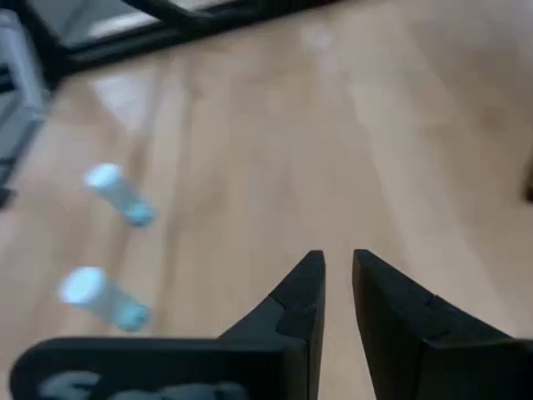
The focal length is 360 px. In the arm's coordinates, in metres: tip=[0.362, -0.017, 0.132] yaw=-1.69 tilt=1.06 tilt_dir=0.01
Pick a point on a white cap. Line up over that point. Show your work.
White cap: pixel (82, 288)
Spot straight below the gripper: (372, 381)
Gap right in the picture ≈ -0.175 m
Gap up in the picture ≈ 0.049 m
Picture right, in the arm's axes = (cos(yaw), sin(yaw)) = (cos(-1.69), sin(-1.69)) = (-0.119, -0.993)
Picture up, in the arm's axes = (-sin(yaw), cos(yaw)) = (0.993, -0.119)
Move = gap right × picture right + gap up × picture up = -0.175 × (-0.119, -0.993) + 0.049 × (0.993, -0.119) = (0.069, 0.168) m
Target = tip + move = (0.362, -0.017) + (0.069, 0.168) = (0.431, 0.151) m
Distance to move = √(0.069² + 0.168²) = 0.182 m
Lined up already (within 0.02 m)? 0.182 ≥ 0.02, so no
